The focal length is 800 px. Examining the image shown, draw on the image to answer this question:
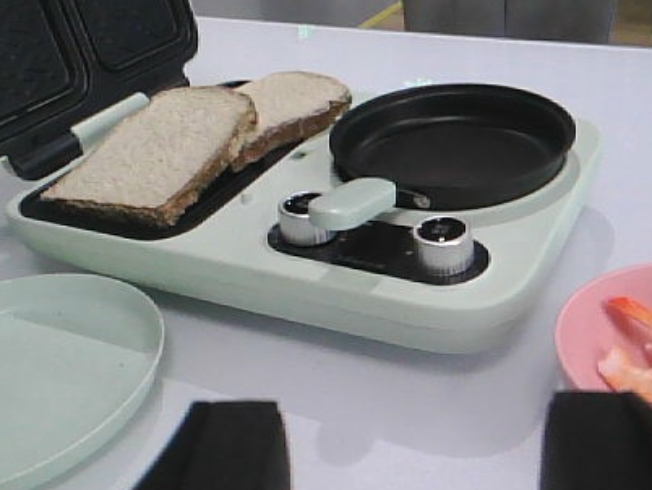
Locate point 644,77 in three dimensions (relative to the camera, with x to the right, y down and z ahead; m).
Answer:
(0.318, -0.168, 0.776)

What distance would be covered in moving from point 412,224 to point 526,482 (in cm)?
16.1

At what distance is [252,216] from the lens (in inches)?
19.53

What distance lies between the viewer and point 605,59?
32.72 inches

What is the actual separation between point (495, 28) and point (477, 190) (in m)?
1.434

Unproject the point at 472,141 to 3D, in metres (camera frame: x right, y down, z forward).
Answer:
(0.104, -0.073, 0.560)

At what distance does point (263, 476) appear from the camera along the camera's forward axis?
0.099 metres

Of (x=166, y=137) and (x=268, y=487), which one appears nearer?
(x=268, y=487)

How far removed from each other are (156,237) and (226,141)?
87 mm

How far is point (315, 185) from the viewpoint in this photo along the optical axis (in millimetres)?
523

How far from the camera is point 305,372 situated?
0.455 meters

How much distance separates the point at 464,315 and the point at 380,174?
0.536 ft

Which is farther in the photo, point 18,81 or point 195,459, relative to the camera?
point 18,81

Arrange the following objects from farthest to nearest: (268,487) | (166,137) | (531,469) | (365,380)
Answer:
(166,137), (365,380), (531,469), (268,487)

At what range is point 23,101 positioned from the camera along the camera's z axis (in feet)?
1.883

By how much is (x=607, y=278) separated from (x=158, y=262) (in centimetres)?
25.7

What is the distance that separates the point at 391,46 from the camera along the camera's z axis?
0.937 meters

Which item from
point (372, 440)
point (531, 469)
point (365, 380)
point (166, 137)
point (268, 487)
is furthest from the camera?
point (166, 137)

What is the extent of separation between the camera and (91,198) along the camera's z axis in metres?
0.520

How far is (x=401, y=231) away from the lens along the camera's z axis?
1.501 feet

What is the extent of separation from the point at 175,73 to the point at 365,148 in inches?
8.50

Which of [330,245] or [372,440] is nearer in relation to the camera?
[372,440]

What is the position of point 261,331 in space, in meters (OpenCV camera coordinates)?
(-0.039, 0.053, 0.492)
